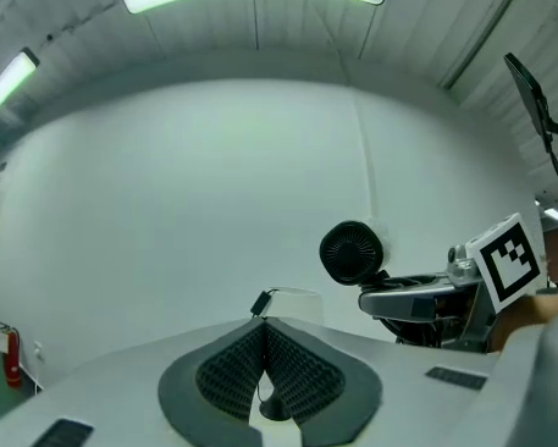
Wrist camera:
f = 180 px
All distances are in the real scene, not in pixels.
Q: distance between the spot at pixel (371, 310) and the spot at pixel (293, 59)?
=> Approximately 134.7cm
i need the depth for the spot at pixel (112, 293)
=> Approximately 56.3cm
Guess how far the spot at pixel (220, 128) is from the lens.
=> Approximately 77.0cm
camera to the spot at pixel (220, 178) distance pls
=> Approximately 70.5cm
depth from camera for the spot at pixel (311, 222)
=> Approximately 67.1cm
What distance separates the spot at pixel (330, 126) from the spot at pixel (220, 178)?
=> Approximately 55.1cm
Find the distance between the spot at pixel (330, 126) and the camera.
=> Approximately 78.9cm
